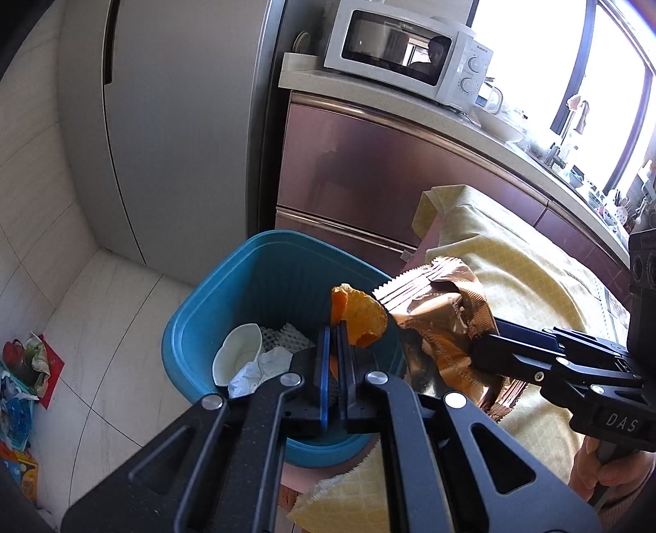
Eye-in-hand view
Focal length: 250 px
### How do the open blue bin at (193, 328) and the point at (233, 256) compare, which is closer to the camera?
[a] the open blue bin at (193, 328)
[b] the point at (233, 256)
a

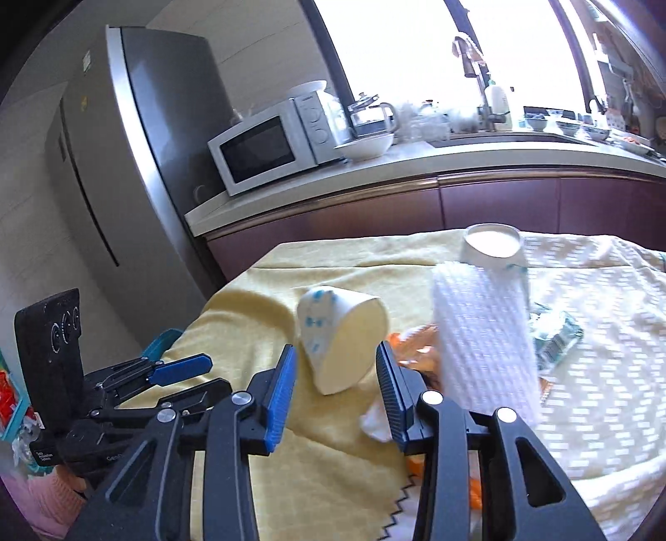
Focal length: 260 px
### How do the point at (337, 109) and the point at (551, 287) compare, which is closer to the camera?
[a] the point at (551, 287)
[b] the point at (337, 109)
a

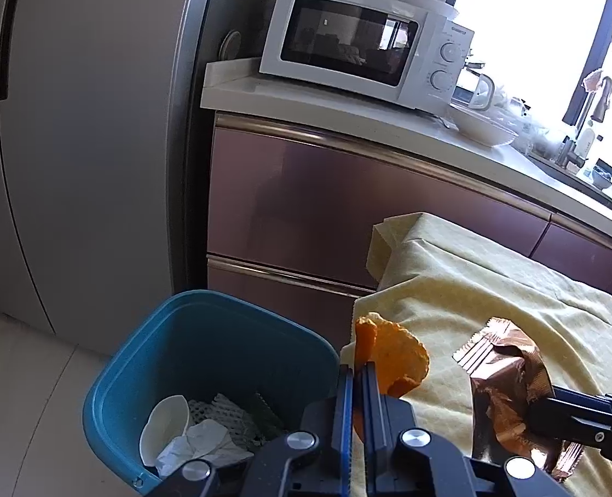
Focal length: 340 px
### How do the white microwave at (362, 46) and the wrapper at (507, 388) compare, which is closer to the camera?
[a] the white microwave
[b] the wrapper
b

